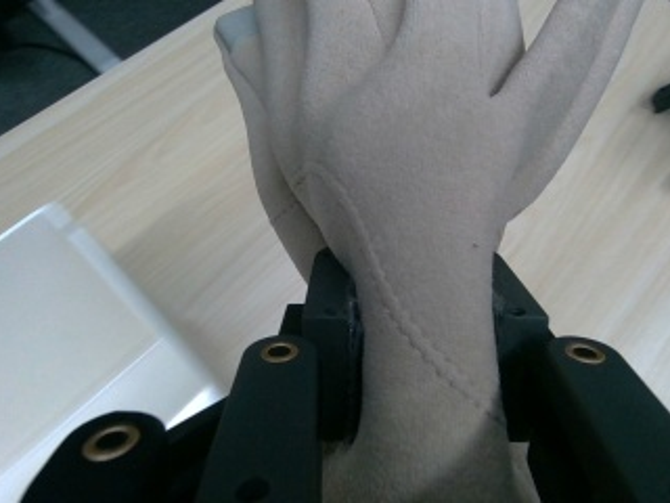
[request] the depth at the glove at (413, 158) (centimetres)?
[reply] ~8.8 cm.
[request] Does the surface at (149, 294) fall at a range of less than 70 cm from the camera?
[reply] Yes.
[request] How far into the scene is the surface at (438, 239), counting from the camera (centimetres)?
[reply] ~8.4 cm.
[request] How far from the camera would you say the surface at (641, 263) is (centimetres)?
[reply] ~32.5 cm.
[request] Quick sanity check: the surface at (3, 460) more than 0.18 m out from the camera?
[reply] Yes.
